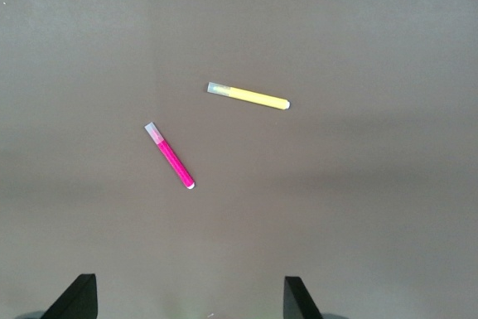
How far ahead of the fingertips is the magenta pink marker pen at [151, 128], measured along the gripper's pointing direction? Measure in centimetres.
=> The magenta pink marker pen at [151, 128]: 37.9 centimetres.
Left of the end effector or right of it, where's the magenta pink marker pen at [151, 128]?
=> Hmm, left.
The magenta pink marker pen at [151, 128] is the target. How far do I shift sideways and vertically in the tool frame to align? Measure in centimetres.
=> Go 9.1 centimetres left and 8.1 centimetres up.
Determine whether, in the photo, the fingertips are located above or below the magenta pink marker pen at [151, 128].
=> The fingertips appear below the magenta pink marker pen at [151, 128] in the photo.
